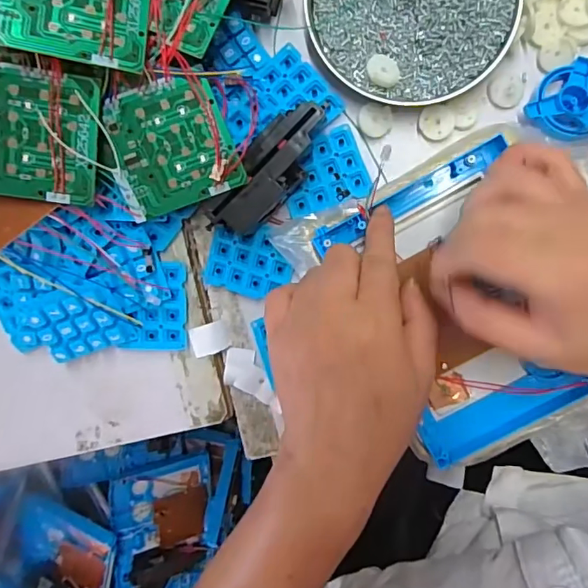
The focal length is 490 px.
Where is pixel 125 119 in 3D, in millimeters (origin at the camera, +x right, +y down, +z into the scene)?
(-98, -104, 288)

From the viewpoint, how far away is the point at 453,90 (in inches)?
11.89

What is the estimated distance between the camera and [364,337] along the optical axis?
24.7 centimetres

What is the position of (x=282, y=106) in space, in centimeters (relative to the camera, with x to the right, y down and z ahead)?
(-0.7, -12.8, 32.1)

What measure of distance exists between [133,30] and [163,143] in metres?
0.062

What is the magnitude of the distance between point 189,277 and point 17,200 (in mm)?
111

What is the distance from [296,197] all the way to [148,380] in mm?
166

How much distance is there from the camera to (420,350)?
0.270m

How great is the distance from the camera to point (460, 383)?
31.0cm

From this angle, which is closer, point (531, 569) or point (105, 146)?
point (531, 569)

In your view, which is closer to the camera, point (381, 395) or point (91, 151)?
point (381, 395)

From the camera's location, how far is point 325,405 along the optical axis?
0.256m

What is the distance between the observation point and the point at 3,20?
0.799ft

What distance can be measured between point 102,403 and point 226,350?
9.7 centimetres

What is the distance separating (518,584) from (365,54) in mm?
317

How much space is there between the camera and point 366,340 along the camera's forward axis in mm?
247

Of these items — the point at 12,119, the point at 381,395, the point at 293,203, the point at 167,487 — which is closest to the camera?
the point at 381,395

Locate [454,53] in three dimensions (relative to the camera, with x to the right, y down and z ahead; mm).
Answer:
(106, -160, 299)

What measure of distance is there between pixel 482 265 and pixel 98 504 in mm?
727

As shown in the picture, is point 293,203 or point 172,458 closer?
point 293,203

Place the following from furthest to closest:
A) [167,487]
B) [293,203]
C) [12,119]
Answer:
[167,487], [293,203], [12,119]

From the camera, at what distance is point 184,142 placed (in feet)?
0.954

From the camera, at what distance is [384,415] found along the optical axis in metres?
0.250
